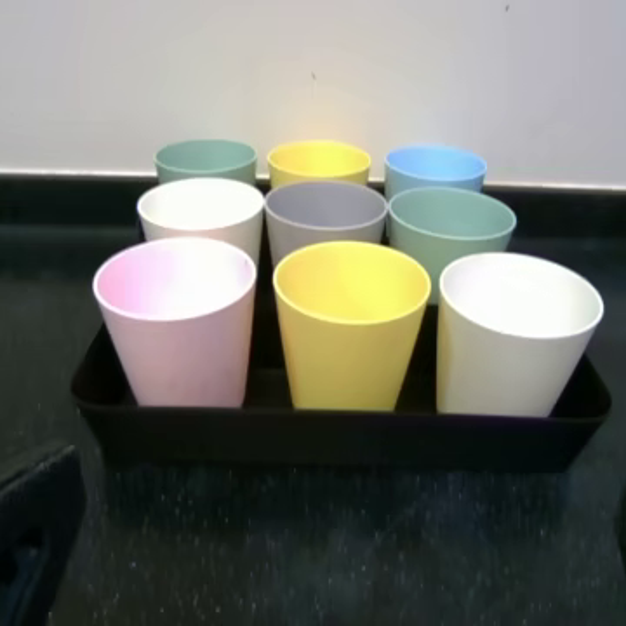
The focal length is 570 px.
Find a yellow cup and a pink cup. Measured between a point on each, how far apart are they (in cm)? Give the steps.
Yellow cup: pixel (352, 284), depth: about 30.1 cm
Pink cup: pixel (173, 284), depth: about 29.4 cm
Offset in the image plane: about 9.4 cm
Depth offset = 30.1 - 29.4 = 0.7 cm
Distance = sqrt(offset in the image plane^2 + depth offset^2) = sqrt(9.4^2 + 0.7^2) = 9.4 cm
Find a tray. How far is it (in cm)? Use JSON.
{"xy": [261, 433], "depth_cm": 27.0}
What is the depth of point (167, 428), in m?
0.27
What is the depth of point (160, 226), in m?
0.32
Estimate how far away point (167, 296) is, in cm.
29.4
